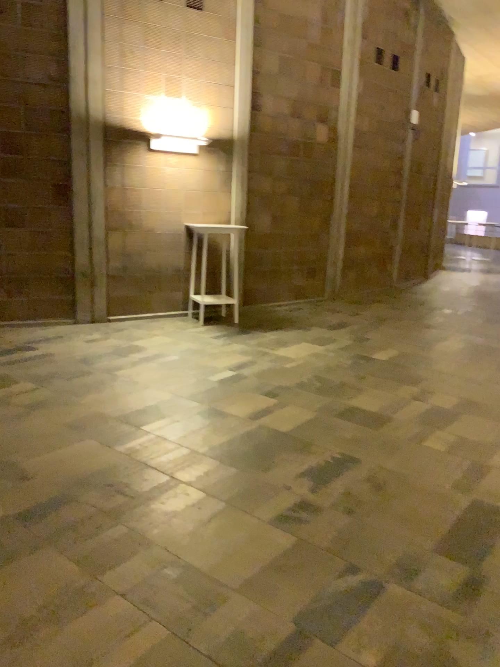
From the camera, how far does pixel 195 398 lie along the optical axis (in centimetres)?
412

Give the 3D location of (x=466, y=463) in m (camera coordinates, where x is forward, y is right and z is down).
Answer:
(3.24, 1.27, 0.80)

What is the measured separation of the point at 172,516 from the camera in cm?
258

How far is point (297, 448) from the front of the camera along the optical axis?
336 centimetres

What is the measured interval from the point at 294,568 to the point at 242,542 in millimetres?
272

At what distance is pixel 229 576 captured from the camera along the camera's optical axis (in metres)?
2.19

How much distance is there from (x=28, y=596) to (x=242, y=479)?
1.21 metres

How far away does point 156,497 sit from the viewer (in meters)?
2.73

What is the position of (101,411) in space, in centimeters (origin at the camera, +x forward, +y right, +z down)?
(379, -101, 58)

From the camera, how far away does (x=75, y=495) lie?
107 inches

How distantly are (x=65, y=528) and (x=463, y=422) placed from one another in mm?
2714

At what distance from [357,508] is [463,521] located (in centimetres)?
50

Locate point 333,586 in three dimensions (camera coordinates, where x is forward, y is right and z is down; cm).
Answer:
(215, 33, 101)

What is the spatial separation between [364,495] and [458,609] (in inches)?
32.3

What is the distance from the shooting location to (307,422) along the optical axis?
375 cm

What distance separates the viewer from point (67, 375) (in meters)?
4.48

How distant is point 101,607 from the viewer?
1996mm
